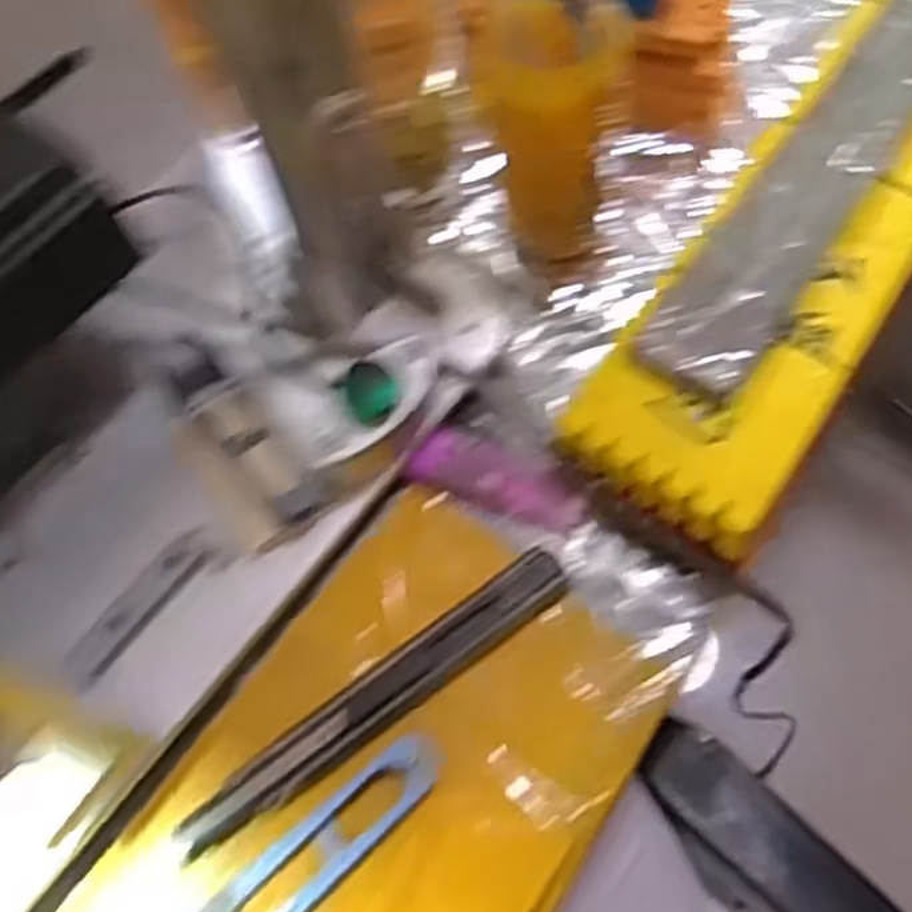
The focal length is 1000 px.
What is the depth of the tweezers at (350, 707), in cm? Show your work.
Edge pixels: (183, 847), (558, 565)
Real span across the view ~ 15.9 cm
Span in pixels = sqrt((558 - 183)**2 + (847 - 565)**2) = 469 px
Depth = focal length * real span / span in pixels = 1000 * 15.9 / 469 = 33.9 cm
